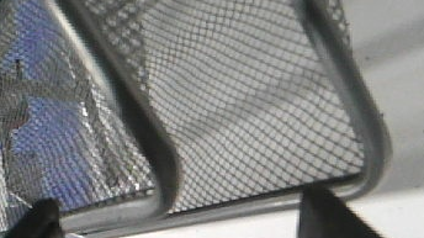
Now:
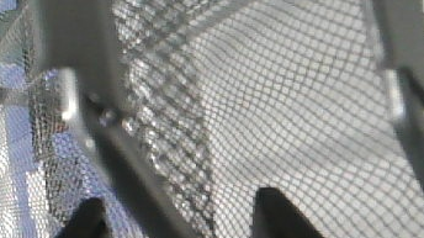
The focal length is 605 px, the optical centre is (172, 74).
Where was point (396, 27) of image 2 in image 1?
out of view
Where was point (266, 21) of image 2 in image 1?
out of view
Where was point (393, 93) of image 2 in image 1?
out of view
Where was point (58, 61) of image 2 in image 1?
out of view
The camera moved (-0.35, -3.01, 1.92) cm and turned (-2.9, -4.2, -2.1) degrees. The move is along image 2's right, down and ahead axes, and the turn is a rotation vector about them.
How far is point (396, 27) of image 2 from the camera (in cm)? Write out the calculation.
In image 1: out of view, so can't triangulate
Estimated depth ≈ 10.6 cm
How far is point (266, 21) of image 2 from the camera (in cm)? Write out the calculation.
In image 1: out of view, so can't triangulate
Estimated depth ≈ 24.0 cm
